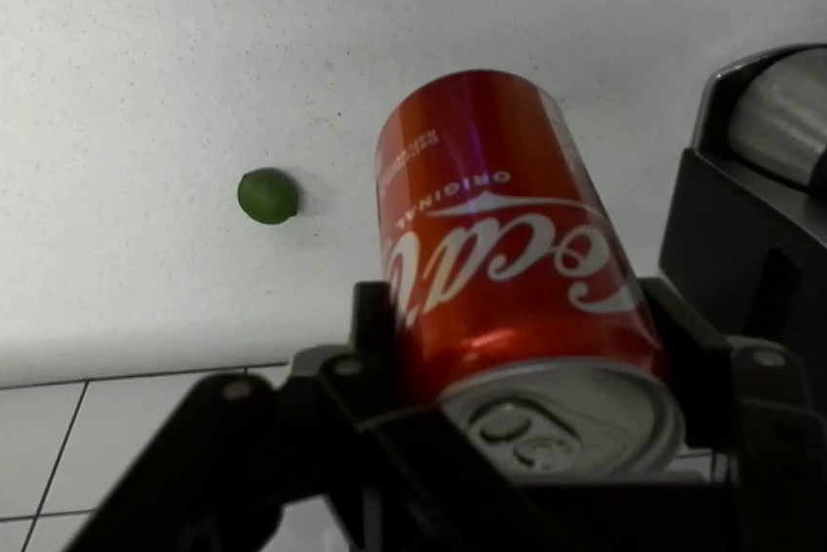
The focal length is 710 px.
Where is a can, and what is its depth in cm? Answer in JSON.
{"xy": [530, 345], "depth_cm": 12.2}
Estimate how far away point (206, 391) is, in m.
0.115
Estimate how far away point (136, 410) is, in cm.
85.6
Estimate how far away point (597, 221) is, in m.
0.150
